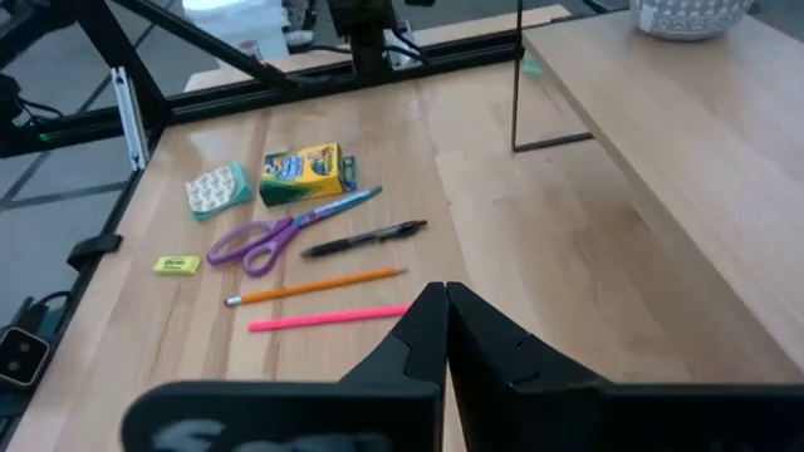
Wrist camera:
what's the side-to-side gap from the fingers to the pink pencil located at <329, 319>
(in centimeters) left: 8.0 centimeters
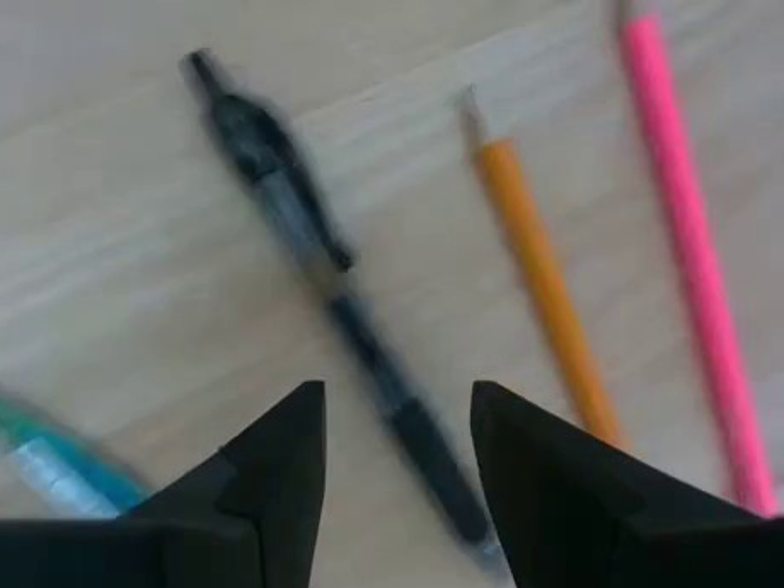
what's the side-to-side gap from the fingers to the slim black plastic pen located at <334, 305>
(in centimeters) left: 1.4 centimeters
